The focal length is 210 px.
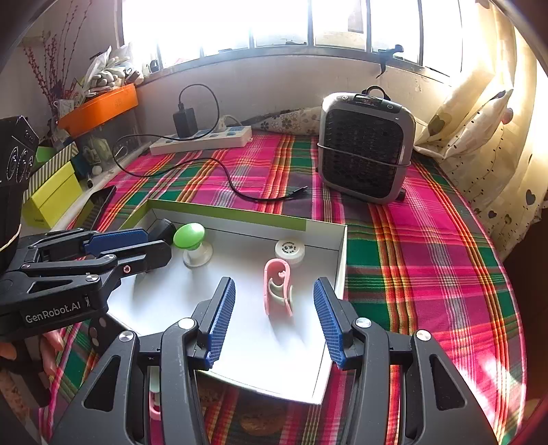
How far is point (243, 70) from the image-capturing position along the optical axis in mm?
401

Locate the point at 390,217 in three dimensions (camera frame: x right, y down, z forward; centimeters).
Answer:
(14.8, -1.5, 23.6)

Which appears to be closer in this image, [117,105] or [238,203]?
[238,203]

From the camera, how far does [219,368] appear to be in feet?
0.428

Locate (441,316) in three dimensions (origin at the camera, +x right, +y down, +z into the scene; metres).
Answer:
(0.159, 0.082, 0.138)

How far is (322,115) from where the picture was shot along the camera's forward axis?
0.223 metres

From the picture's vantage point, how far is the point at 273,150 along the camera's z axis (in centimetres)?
39.0

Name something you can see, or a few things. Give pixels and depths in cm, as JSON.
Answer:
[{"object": "green-lidded jar", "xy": [190, 236], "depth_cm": 18.8}, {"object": "white power strip", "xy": [202, 140], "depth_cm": 41.1}, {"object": "round white case", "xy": [289, 251], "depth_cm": 18.4}, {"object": "grey fan heater", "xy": [364, 147], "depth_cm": 21.2}]

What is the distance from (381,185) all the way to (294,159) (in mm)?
176

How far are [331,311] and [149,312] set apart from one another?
167 mm

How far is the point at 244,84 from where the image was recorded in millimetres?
427

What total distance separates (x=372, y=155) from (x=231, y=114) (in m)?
0.412

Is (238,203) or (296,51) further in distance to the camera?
(296,51)

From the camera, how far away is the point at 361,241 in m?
0.214

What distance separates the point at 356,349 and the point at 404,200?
267mm

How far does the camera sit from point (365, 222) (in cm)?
23.3

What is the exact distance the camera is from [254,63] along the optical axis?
0.386m

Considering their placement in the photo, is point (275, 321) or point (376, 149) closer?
point (275, 321)
